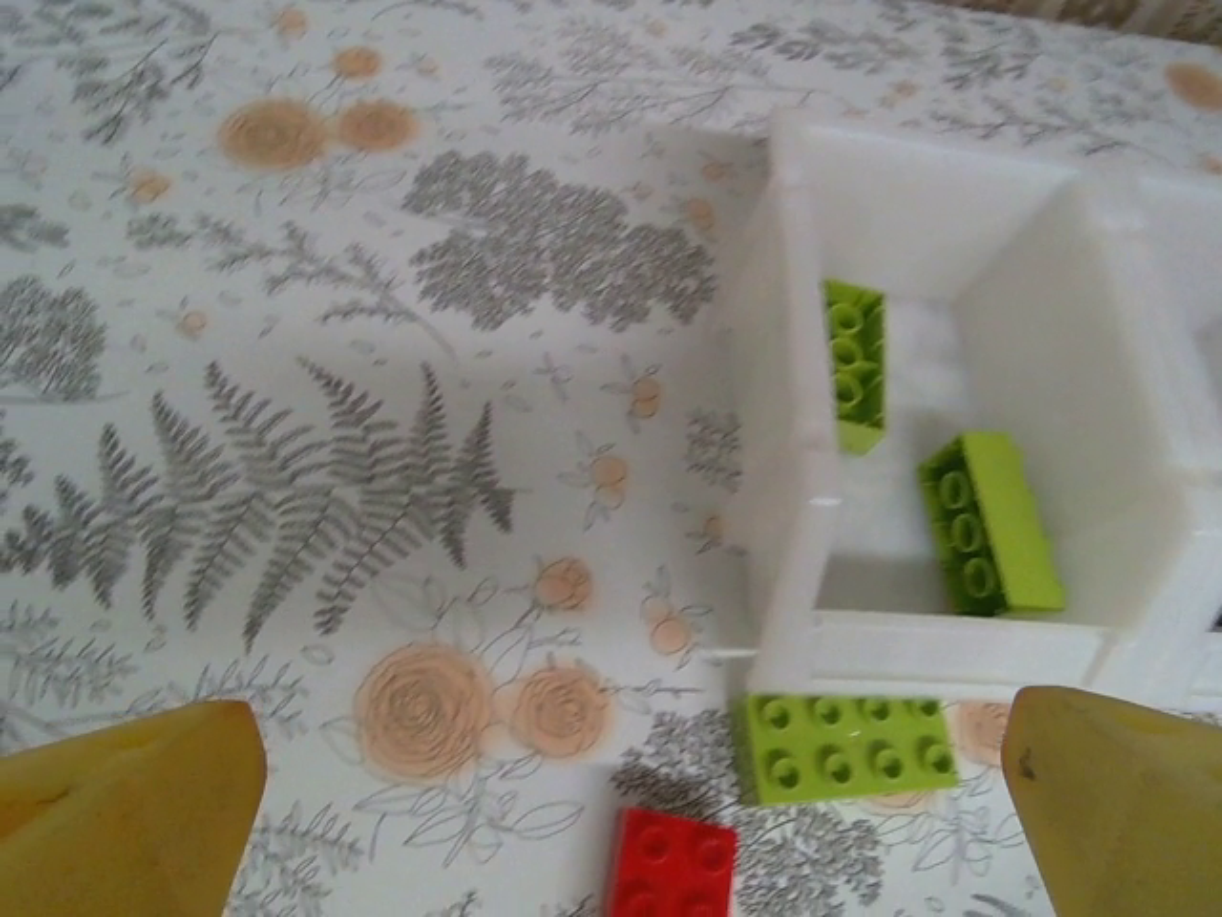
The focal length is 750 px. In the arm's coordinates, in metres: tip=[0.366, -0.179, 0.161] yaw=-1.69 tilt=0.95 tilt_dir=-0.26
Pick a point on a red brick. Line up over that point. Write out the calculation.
Red brick: at (673, 864)
Where the gripper would land: (538, 797)
Gap right in the image ≈ 0.035 m
Gap up in the image ≈ -0.018 m
Image right, in the arm's axes = (cos(yaw), sin(yaw)) = (cos(-1.69), sin(-1.69)) = (-0.119, -0.993)
Image up, in the arm's axes = (-sin(yaw), cos(yaw)) = (0.993, -0.119)
Move = gap right * image right + gap up * image up = 0.035 * (-0.119, -0.993) + (-0.018) * (0.993, -0.119) = (-0.022, -0.033) m
Goal = tip + move = (0.366, -0.179) + (-0.022, -0.033) = (0.344, -0.212) m
Distance to move = sqrt((-0.022)^2 + (-0.033)^2) = 0.040 m
Lined up before moving (within 0.02 m)? 0.040 >= 0.02, so no
